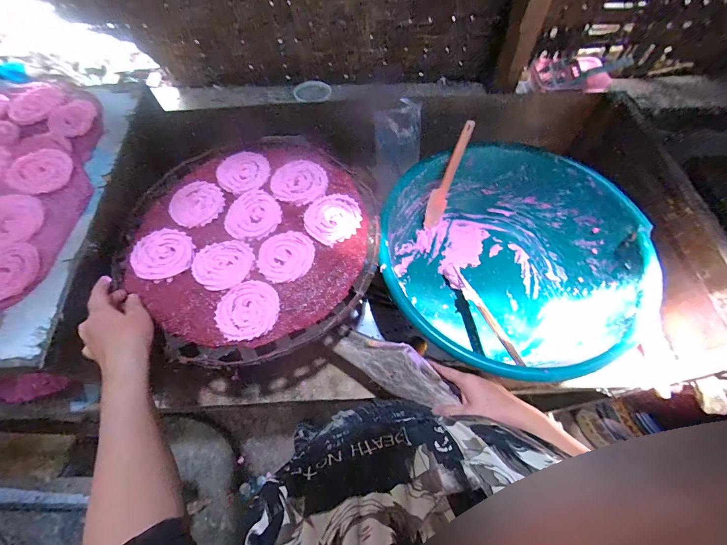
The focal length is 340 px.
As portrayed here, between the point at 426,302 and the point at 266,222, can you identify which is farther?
the point at 426,302

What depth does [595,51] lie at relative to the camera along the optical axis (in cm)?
78.6

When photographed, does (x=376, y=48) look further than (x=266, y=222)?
Yes

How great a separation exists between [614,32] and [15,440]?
1.751m

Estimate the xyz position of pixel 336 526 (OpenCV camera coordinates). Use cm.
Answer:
(-1.8, 16.7, 22.2)

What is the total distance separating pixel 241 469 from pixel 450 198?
1.155 m

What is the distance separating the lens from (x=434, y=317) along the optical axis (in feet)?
2.131

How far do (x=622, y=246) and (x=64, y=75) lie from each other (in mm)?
1287

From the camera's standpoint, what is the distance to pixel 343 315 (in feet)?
1.430

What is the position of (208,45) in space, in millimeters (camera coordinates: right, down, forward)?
(-338, -496, 739)

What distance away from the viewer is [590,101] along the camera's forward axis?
0.657 m

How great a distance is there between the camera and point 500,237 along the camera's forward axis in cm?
74.2

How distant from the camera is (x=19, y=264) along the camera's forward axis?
449mm

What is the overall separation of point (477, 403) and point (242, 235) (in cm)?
40.8

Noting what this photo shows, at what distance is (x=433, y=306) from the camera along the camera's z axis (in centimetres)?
66.2

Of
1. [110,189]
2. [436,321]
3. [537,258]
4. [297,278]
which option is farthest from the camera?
[537,258]

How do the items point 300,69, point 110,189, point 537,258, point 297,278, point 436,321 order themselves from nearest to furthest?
point 297,278 → point 110,189 → point 436,321 → point 537,258 → point 300,69

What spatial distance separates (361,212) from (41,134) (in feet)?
1.790

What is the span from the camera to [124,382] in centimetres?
33.5

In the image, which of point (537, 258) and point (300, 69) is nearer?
point (537, 258)

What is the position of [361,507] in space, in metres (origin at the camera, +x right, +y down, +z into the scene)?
(-0.001, 0.164, 0.237)

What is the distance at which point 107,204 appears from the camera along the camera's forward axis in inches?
19.91

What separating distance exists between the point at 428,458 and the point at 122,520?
26.6 cm
